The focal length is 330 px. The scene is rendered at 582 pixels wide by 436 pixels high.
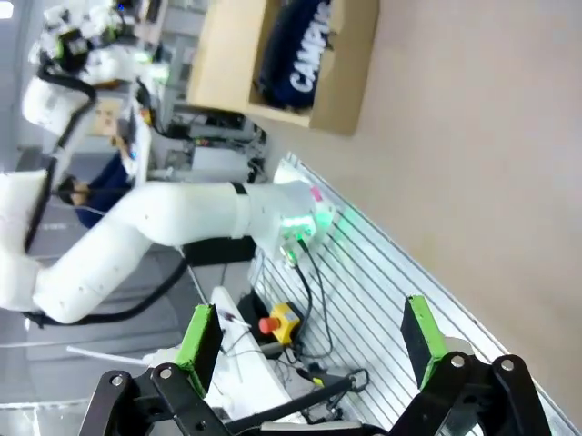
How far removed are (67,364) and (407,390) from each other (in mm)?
2968

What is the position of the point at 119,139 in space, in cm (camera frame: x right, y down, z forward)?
(-150.0, -74.5, 258.7)

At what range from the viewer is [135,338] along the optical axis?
283.9 cm

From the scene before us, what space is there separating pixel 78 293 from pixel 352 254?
53.3 centimetres

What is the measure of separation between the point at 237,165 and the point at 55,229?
263.5 cm

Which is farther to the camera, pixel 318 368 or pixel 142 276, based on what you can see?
pixel 142 276

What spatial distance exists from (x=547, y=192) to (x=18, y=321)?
3.677 m

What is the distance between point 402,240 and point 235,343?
0.635 meters

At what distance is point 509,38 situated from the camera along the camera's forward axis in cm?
26.5

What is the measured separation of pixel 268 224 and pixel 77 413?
238.1 centimetres

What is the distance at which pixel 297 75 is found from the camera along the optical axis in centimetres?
50.0

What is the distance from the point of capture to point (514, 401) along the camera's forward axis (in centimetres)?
7.2

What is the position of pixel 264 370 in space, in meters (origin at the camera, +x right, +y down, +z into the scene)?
(-0.068, 0.375, 0.797)

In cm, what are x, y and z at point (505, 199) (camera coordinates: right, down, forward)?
(22.6, -2.6, 29.9)

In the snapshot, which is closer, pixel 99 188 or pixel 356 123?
pixel 356 123

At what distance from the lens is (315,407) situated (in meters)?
0.706

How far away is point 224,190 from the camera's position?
65.7 cm

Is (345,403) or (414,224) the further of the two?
(345,403)

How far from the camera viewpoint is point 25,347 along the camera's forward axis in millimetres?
2180

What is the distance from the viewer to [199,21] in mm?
2599

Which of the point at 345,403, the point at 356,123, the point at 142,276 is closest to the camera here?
the point at 356,123

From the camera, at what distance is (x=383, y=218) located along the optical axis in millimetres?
438

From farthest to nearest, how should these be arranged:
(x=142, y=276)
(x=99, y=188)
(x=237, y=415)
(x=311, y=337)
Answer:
(x=142, y=276) → (x=99, y=188) → (x=237, y=415) → (x=311, y=337)
